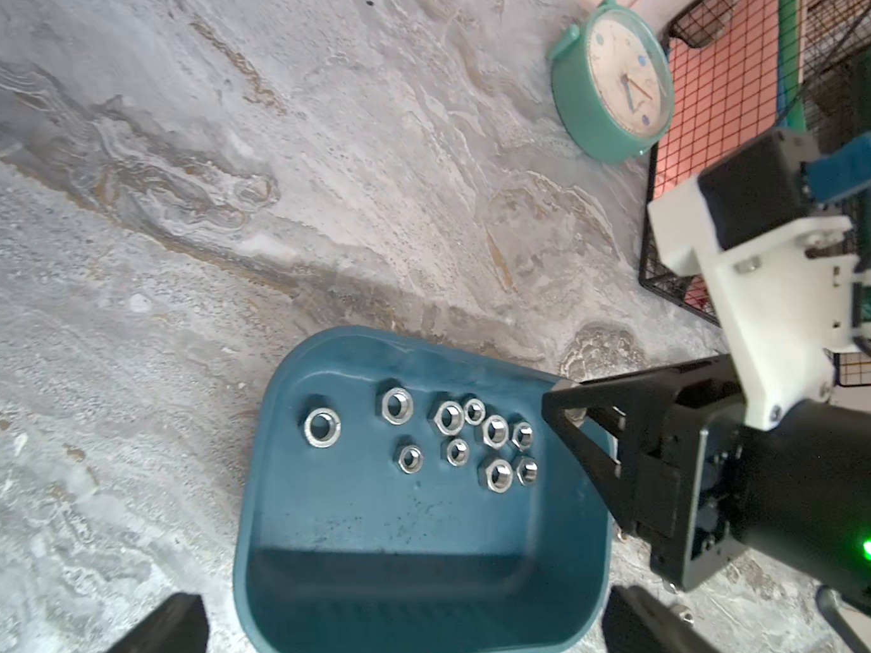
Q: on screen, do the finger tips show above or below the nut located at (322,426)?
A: Below
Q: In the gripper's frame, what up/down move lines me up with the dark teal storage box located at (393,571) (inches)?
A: 6.3 down
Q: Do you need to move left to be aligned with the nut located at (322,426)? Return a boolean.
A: True
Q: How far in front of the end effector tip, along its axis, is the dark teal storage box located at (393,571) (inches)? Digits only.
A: 5.3
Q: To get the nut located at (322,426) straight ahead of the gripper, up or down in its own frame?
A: down
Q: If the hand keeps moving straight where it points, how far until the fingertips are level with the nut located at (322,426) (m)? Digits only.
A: 0.167
